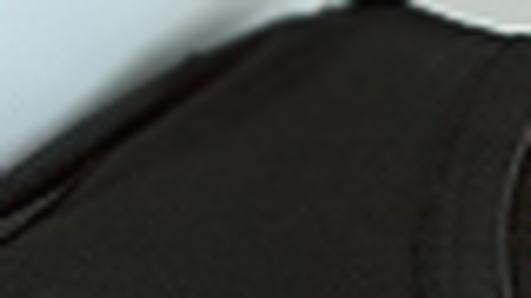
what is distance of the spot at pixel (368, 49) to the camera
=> 26.9 cm
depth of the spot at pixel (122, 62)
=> 29.1 cm
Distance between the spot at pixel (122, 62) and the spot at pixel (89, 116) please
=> 3.1 cm
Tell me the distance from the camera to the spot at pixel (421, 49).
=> 25.9 cm
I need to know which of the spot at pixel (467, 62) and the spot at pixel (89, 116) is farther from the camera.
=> The spot at pixel (89, 116)
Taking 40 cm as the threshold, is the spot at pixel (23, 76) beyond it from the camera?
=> No
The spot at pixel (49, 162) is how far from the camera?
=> 28.8 cm
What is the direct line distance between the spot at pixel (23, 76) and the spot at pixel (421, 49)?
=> 17.6 cm
